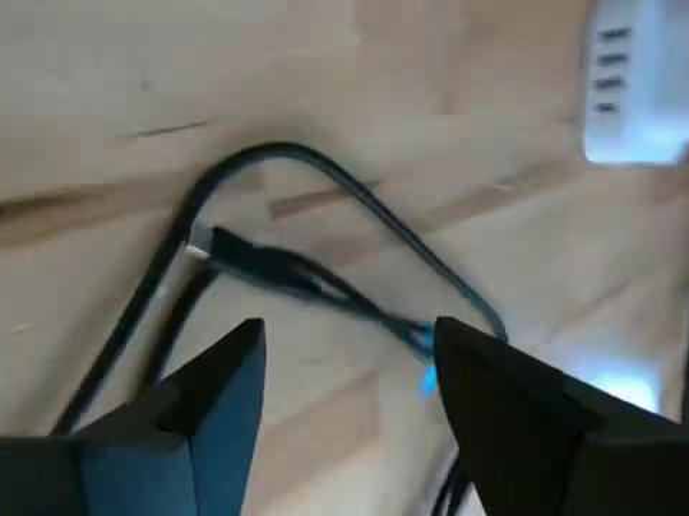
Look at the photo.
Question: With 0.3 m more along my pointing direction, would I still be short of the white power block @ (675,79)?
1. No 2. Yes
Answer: 1.

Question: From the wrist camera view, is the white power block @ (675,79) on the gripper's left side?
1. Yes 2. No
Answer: 2.

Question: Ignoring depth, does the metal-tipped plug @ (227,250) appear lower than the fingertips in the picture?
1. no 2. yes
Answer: 1.

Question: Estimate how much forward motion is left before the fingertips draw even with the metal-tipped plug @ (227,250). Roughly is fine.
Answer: 0.03 m.

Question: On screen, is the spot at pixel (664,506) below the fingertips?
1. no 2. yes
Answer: 2.

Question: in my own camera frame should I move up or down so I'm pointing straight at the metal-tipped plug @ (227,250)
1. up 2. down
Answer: 1.

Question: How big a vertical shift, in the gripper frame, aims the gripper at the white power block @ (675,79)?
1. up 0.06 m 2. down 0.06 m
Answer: 1.

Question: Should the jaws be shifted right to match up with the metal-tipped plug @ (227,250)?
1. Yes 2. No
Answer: 2.

